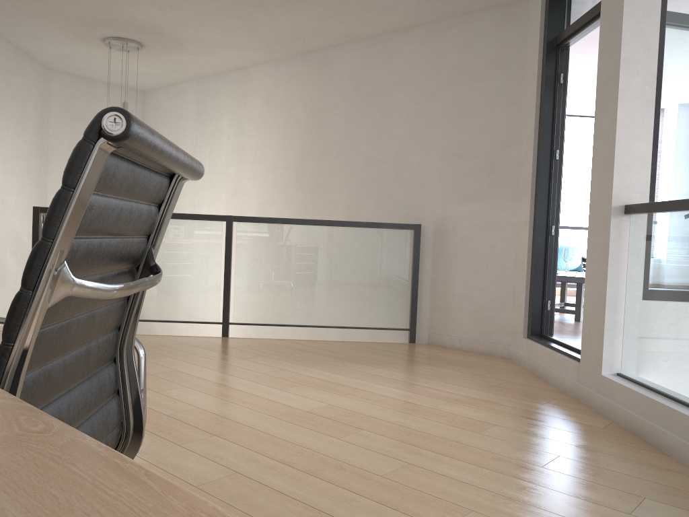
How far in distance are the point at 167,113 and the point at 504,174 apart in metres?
4.81

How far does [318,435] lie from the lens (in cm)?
260

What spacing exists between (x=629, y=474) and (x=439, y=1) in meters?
3.62

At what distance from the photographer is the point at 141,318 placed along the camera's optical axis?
4.89 meters

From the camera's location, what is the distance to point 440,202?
4.96 meters

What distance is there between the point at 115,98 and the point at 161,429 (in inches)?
246

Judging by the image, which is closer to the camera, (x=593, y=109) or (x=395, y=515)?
(x=395, y=515)

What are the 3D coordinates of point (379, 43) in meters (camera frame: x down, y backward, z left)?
(-1.94, -5.39, -0.31)

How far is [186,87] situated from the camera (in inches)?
291

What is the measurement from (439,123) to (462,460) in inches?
128

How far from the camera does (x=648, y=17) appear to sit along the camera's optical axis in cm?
310

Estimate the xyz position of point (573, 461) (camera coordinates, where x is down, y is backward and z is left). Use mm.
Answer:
(821, -2414, -927)

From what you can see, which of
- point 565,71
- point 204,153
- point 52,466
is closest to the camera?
point 52,466

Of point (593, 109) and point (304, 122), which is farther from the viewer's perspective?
point (593, 109)

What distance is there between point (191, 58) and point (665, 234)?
5.16 meters

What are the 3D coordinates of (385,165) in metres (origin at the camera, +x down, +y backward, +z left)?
(-0.83, -5.33, -0.37)

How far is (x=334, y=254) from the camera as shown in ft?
16.3

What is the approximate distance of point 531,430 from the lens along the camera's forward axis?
279 centimetres

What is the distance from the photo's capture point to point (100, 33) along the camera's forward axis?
5696 millimetres

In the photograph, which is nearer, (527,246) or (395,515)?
(395,515)

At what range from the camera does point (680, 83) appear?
330cm

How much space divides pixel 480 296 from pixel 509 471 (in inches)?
99.6

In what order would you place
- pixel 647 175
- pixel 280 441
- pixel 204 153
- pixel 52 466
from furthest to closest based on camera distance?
1. pixel 204 153
2. pixel 647 175
3. pixel 280 441
4. pixel 52 466
